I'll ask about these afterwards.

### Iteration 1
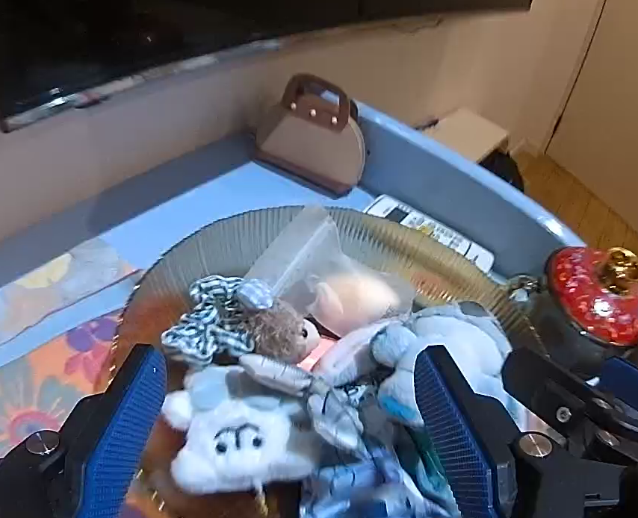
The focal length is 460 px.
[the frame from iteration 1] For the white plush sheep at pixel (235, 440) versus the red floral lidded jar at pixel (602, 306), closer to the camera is the white plush sheep.

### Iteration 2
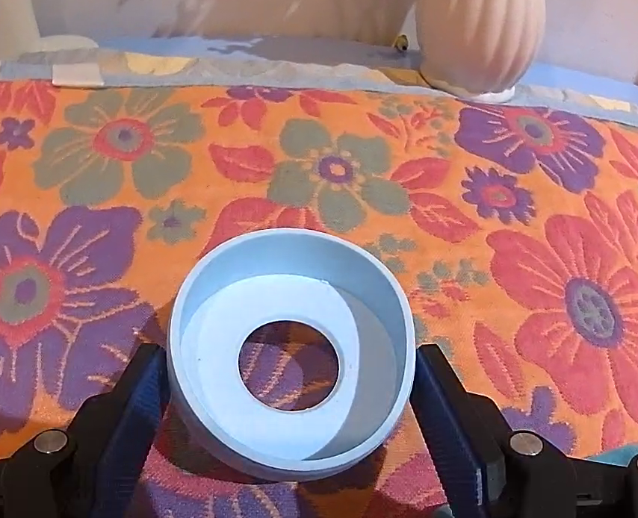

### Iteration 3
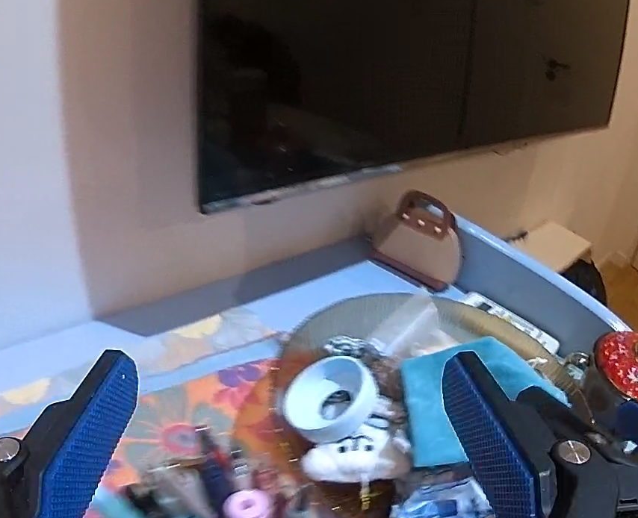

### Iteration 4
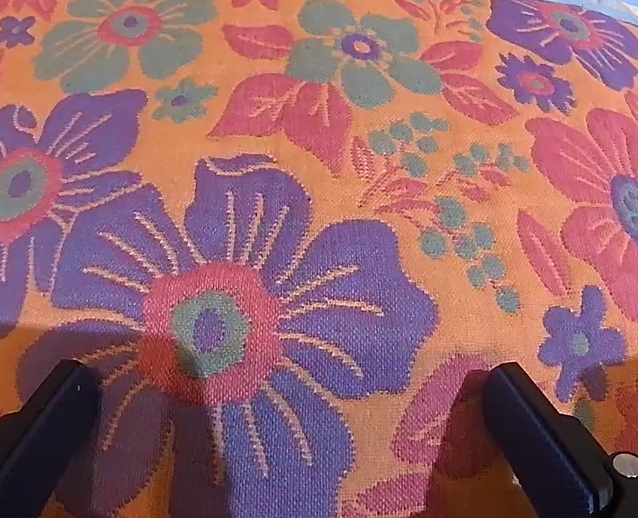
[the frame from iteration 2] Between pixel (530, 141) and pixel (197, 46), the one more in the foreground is pixel (530, 141).
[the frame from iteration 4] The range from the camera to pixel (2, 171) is 14.0 cm.
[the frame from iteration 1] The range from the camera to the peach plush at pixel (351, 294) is 32.4 cm.
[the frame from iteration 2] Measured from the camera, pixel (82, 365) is 13.8 cm away.
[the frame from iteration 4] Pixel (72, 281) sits 12.0 cm from the camera.
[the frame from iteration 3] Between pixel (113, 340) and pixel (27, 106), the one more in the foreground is pixel (27, 106).
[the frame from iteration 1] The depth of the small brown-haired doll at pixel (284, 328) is 26.5 cm.
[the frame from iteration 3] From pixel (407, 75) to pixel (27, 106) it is 35.3 cm.
